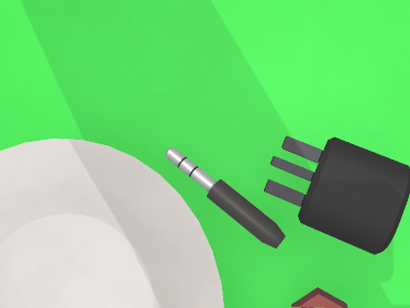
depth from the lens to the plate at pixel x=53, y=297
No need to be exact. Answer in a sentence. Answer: Along the camera's viewing axis, the plate at pixel x=53, y=297 is 22 cm out.
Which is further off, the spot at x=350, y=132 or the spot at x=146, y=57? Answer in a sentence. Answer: Comparing the spot at x=350, y=132 with the spot at x=146, y=57, the object at greater depth is the spot at x=146, y=57.
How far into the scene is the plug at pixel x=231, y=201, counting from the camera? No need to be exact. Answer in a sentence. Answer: Seen from the camera, the plug at pixel x=231, y=201 lies at a depth of 19 cm.
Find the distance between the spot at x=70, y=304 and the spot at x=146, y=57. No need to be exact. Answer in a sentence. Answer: The 3D distance between the spot at x=70, y=304 and the spot at x=146, y=57 comes to 13 cm.
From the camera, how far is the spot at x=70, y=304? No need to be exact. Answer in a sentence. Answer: Relative to the camera, the spot at x=70, y=304 sits at a depth of 21 cm.
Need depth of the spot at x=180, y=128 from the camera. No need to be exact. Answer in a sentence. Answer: Seen from the camera, the spot at x=180, y=128 lies at a depth of 21 cm.
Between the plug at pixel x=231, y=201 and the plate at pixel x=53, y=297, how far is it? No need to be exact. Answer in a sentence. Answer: In the real scene, the plate at pixel x=53, y=297 and the plug at pixel x=231, y=201 are separated by 10 cm, point to point.
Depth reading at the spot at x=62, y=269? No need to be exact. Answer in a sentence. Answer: Along the camera's viewing axis, the spot at x=62, y=269 is 22 cm out.
